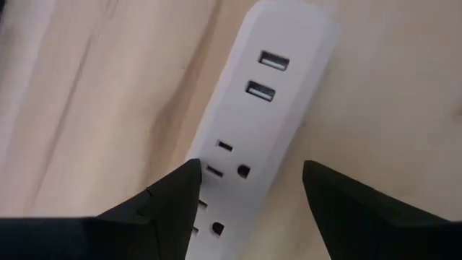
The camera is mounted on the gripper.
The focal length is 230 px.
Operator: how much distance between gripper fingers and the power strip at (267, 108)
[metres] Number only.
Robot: 0.031
